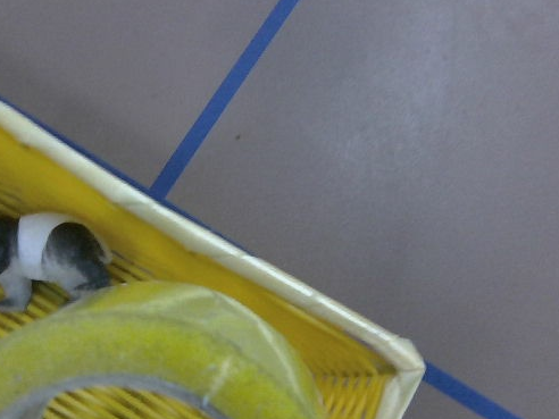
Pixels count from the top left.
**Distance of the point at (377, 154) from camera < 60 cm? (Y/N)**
Y.

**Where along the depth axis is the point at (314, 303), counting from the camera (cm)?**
21.6

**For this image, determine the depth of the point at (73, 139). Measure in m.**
0.292

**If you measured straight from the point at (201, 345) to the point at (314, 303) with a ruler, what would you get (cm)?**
11.2

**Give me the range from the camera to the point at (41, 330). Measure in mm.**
104

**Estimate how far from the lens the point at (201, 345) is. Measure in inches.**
4.3

